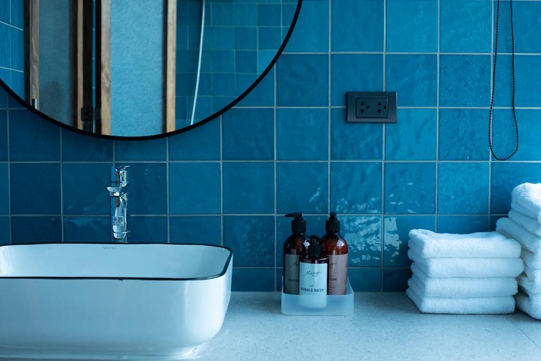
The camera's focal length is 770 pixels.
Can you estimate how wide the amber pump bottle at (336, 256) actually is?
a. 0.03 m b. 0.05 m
b.
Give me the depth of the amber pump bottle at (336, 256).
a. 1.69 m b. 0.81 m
a.
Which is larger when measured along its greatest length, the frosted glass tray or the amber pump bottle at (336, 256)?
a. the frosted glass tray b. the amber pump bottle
b.
